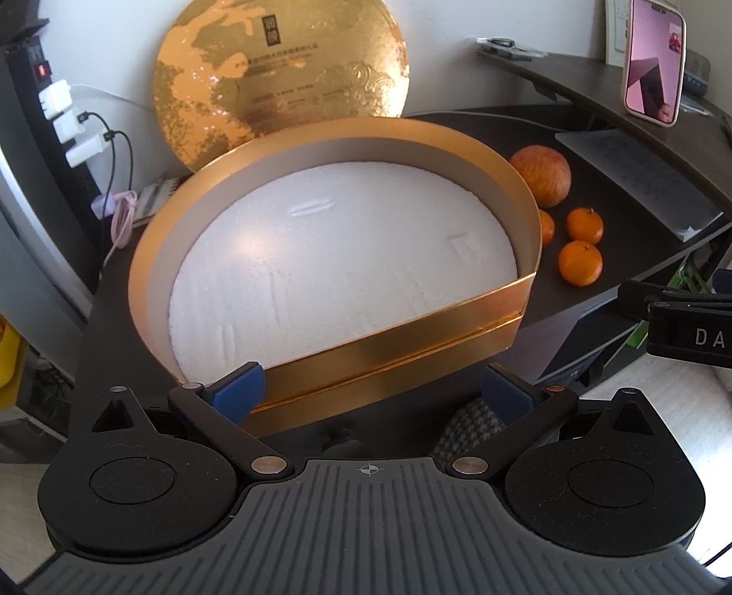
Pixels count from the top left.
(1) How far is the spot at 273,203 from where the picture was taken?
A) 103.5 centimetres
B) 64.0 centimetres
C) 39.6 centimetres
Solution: C
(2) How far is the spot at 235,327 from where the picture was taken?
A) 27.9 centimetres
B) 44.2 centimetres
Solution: A
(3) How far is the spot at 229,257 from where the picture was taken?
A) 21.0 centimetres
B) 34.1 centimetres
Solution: B
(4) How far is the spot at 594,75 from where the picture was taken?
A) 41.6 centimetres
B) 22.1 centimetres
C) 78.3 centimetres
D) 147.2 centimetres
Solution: A
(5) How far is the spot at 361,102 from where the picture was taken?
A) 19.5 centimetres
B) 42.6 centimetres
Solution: B
